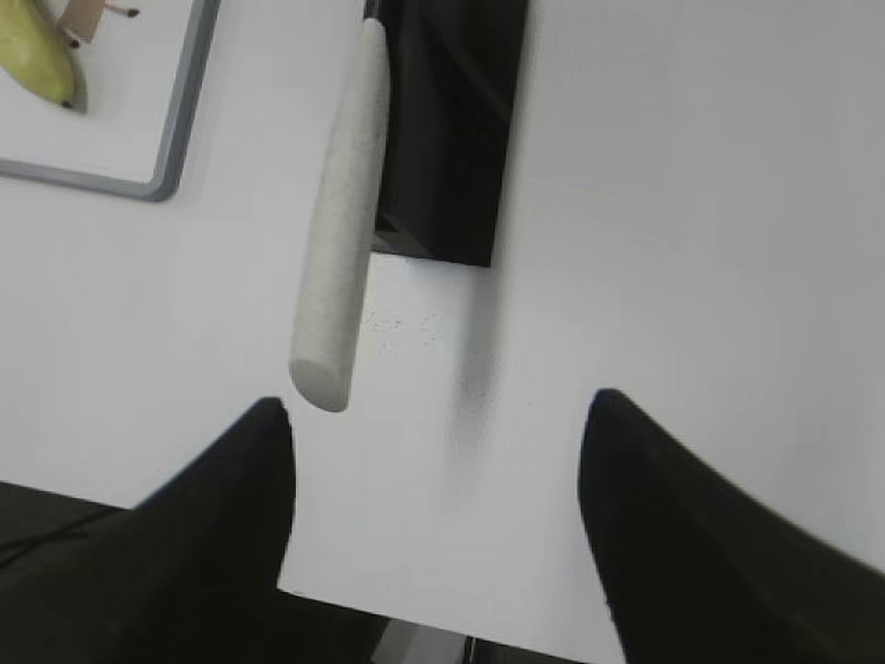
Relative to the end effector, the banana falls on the left.
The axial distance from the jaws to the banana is 30 cm.
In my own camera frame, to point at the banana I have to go up.
